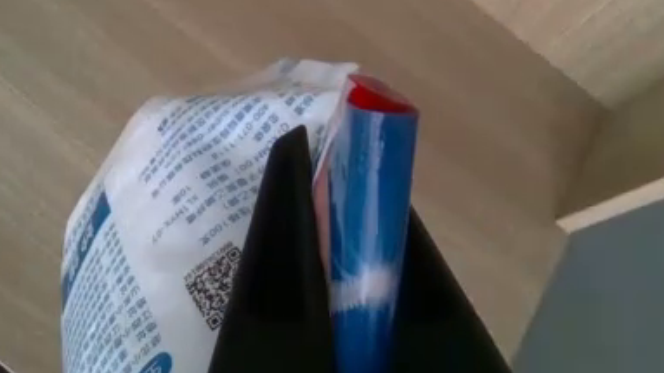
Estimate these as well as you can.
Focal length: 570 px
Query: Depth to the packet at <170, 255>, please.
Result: 0.12 m
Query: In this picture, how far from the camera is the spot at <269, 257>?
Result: 0.09 m
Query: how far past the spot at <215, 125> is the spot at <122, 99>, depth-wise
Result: 0.26 m
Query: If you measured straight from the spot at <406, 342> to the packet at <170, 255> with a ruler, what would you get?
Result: 0.06 m
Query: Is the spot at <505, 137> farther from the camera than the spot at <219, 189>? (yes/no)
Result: yes
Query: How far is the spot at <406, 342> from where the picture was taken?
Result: 0.08 m
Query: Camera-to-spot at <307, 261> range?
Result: 0.09 m
